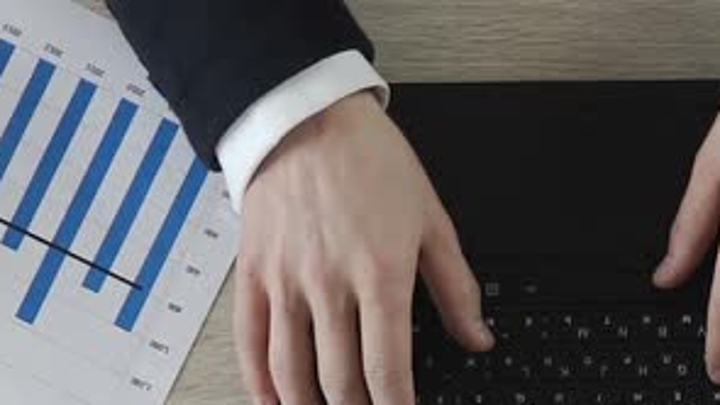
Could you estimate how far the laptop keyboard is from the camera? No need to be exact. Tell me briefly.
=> About 0.92 m from the camera.
